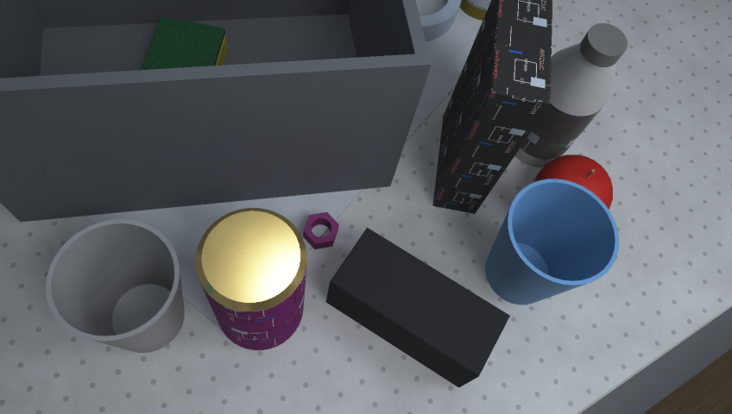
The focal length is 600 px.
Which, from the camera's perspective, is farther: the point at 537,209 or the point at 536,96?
the point at 537,209

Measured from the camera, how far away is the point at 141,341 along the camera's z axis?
389mm

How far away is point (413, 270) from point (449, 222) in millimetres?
95

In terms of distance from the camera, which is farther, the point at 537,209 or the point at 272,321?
the point at 537,209

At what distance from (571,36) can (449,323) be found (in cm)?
36.3

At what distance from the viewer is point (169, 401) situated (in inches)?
17.18

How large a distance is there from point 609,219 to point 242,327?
26.7cm

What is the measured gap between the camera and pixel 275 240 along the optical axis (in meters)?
0.365

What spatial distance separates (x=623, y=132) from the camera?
1.913 ft

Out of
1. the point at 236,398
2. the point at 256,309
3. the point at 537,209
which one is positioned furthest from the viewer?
the point at 537,209

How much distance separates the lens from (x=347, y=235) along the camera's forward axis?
50.6cm

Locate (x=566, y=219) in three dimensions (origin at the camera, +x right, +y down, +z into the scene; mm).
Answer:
(156, 10, 469)

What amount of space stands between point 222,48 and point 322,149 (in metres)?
0.166

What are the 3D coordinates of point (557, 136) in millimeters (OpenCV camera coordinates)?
(161, -59, 507)

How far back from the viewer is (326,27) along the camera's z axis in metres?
0.589

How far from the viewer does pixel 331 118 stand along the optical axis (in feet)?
1.351

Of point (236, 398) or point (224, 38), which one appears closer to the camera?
point (236, 398)

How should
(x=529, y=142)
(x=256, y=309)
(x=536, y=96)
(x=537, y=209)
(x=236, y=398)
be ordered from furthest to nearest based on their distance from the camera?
1. (x=529, y=142)
2. (x=537, y=209)
3. (x=236, y=398)
4. (x=536, y=96)
5. (x=256, y=309)

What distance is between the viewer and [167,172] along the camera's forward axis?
17.40 inches

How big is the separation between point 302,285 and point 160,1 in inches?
12.71

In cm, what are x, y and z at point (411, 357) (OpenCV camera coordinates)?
(3.5, 11.7, 47.0)

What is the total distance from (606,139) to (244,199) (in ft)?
1.130

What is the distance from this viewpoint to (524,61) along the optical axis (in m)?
0.385
